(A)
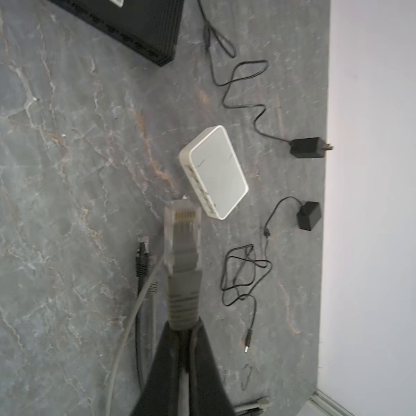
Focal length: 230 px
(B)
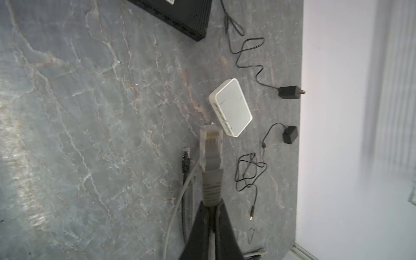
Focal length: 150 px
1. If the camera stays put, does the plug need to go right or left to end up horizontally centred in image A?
left
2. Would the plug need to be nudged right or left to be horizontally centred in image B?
left
